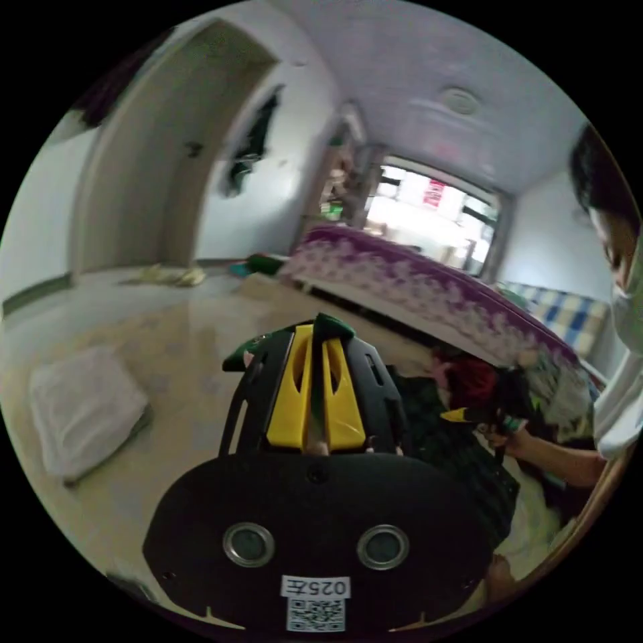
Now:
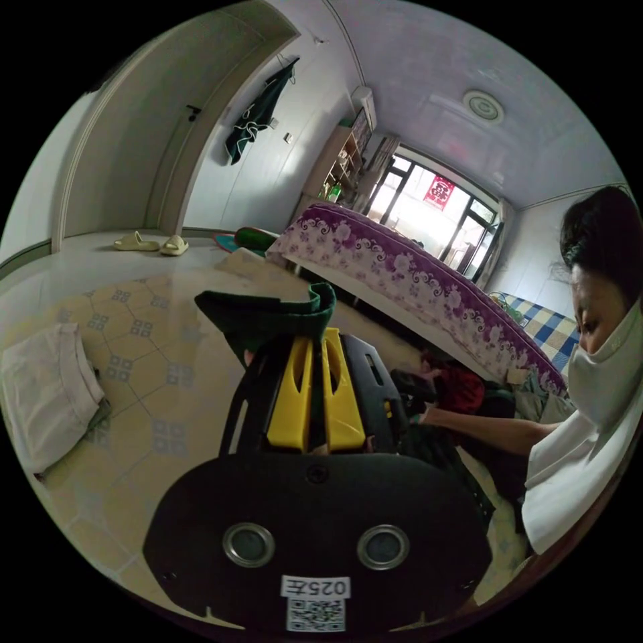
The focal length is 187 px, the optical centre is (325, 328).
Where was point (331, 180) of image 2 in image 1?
[331, 199]
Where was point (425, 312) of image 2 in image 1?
[428, 310]
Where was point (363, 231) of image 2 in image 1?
[362, 245]
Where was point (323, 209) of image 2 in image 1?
[324, 230]
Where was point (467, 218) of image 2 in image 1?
[465, 215]
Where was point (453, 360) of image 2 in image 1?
[461, 351]
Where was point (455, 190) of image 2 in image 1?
[449, 190]
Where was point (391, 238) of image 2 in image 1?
[388, 247]
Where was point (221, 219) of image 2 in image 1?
[232, 248]
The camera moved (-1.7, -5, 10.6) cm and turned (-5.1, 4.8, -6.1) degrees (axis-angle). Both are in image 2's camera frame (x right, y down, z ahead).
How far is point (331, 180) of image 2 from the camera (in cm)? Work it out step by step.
In image 1: (331, 199)
Lens distortion: too large to triangulate
Depth by eye ≈ 280.5 cm
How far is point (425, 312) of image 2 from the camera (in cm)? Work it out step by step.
In image 1: (428, 310)
Lens distortion: too large to triangulate
Depth by eye ≈ 107.9 cm
